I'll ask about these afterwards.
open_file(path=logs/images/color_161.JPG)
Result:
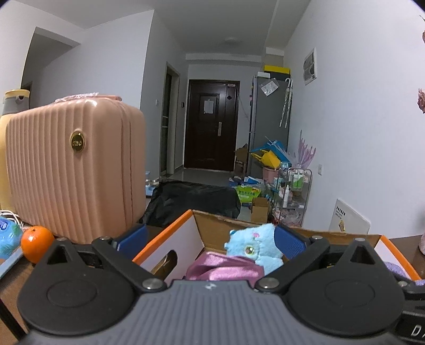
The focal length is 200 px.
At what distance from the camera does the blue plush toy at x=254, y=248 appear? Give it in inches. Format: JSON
{"value_in": 9.2}
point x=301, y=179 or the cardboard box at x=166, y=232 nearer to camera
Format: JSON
{"value": "cardboard box at x=166, y=232"}
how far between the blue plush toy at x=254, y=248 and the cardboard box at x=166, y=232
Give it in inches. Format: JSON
{"value_in": 4.3}
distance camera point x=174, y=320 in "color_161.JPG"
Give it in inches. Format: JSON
{"value_in": 1.7}
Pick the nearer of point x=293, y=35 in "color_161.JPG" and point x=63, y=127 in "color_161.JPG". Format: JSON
{"value": "point x=63, y=127 in \"color_161.JPG\""}
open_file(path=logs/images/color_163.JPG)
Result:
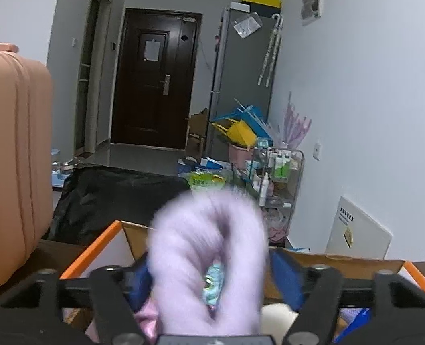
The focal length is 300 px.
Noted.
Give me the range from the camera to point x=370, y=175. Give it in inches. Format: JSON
{"value_in": 43.4}
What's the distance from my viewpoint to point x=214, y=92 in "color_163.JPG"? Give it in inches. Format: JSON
{"value_in": 107.2}
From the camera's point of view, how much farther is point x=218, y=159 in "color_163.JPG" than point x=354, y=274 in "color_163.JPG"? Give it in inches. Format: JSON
{"value_in": 101.8}
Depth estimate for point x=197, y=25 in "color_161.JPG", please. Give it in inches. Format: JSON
{"value_in": 100.5}
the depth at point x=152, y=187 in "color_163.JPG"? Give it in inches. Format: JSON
{"value_in": 40.3}
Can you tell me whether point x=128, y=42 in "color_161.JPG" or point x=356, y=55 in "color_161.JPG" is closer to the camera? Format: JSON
{"value": "point x=356, y=55 in \"color_161.JPG\""}
